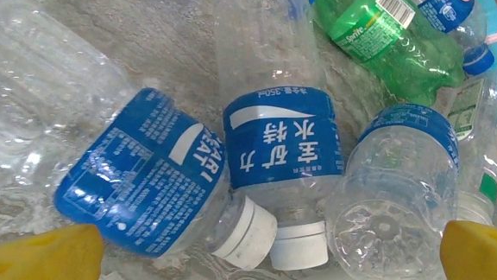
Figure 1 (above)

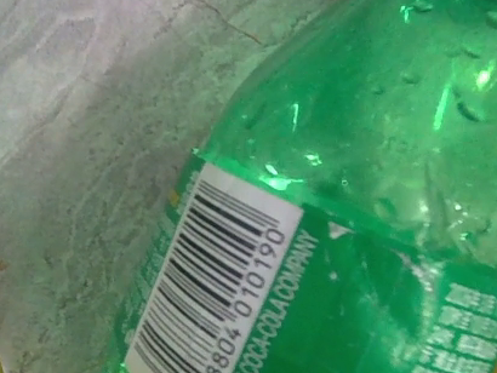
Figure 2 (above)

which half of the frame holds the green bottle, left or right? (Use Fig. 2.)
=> Right
